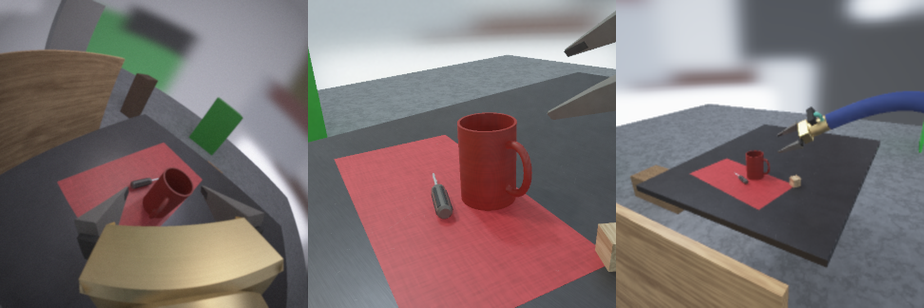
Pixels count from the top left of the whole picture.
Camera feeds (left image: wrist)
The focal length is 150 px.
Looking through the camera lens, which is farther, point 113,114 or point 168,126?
point 168,126

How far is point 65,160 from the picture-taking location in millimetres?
327

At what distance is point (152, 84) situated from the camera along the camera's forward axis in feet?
6.98

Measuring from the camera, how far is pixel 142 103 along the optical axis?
2328 millimetres

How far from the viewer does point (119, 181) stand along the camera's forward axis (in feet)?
1.20

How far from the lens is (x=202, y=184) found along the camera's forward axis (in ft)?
1.71

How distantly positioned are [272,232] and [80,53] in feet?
3.92

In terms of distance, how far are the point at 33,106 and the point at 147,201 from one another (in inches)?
21.39

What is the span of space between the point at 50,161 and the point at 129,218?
0.24 m

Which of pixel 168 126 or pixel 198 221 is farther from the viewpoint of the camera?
pixel 168 126

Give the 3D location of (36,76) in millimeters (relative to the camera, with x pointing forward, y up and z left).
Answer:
(345, 267, 412)

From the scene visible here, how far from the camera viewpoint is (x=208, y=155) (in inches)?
106.54

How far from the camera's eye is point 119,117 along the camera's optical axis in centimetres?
218.8

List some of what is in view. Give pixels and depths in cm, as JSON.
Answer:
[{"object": "mug", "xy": [164, 190], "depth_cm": 28.3}, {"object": "screwdriver", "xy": [141, 183], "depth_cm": 36.9}]

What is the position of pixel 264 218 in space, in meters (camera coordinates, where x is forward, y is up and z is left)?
(0.553, -0.333, -0.566)

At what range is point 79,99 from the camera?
2.039ft

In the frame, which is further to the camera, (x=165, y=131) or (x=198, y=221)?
(x=165, y=131)

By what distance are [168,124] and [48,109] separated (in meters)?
2.49
